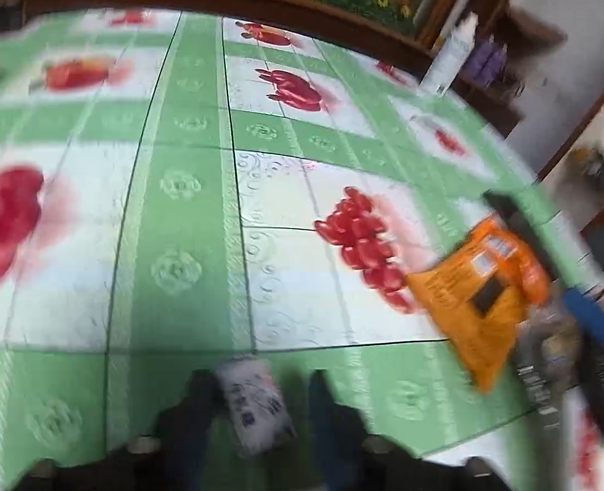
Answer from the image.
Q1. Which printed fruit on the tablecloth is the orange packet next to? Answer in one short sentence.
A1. The orange packet is next to a printed bunch of red grapes.

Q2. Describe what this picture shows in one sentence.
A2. A dark gripper is over a table with a green and white fruit-patterned cloth, with an orange packet and other items on the right and a white bottle in the background.

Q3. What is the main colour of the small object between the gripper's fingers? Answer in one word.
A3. White

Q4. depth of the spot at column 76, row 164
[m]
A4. 0.166m

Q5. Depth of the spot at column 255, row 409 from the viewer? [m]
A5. 0.110m

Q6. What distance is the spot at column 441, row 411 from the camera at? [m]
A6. 0.150m

